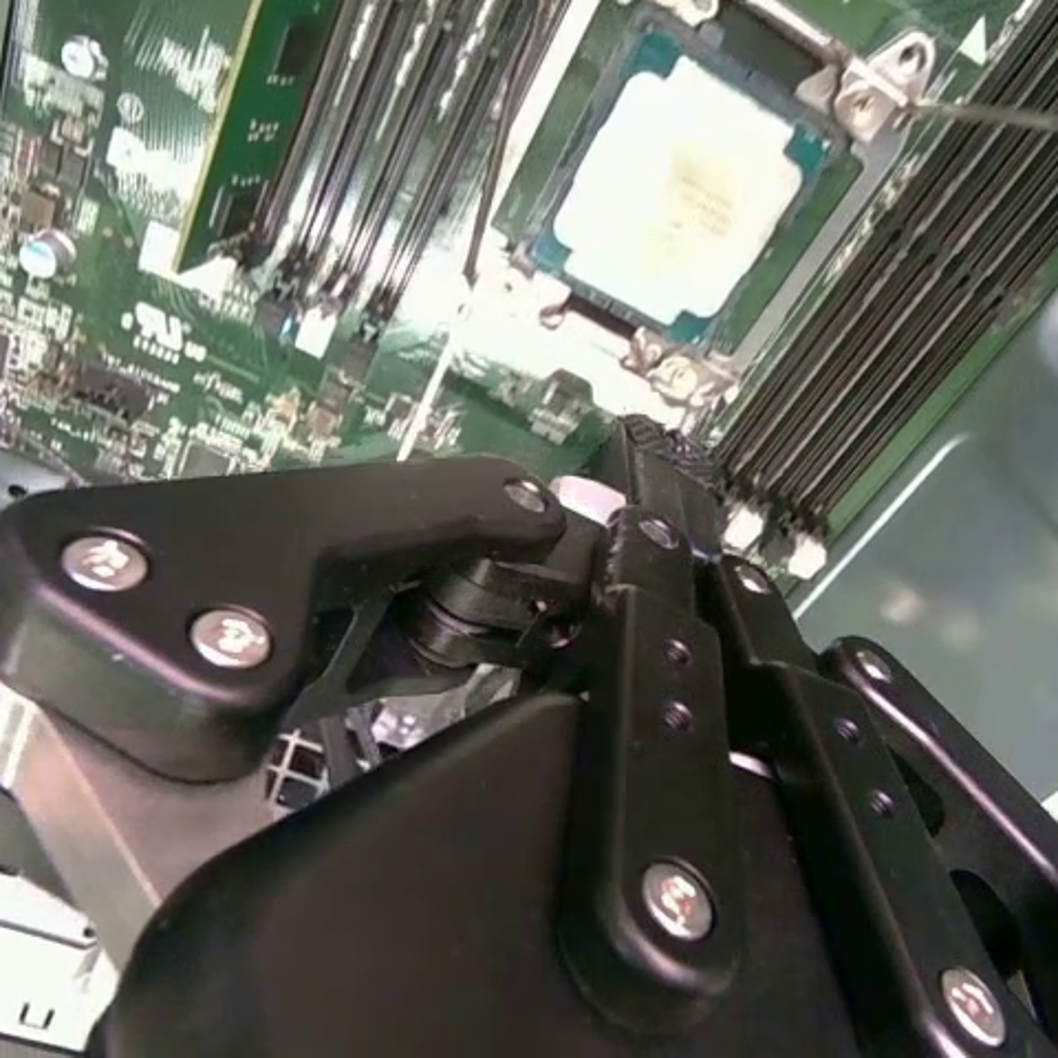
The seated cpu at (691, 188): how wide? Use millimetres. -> Maybe 54 mm.
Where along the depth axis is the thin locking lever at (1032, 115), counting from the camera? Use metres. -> Somewhere near 0.182 m.
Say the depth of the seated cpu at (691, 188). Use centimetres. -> About 18.6 cm.
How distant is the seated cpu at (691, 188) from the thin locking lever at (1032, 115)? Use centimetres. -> approx 7.3 cm
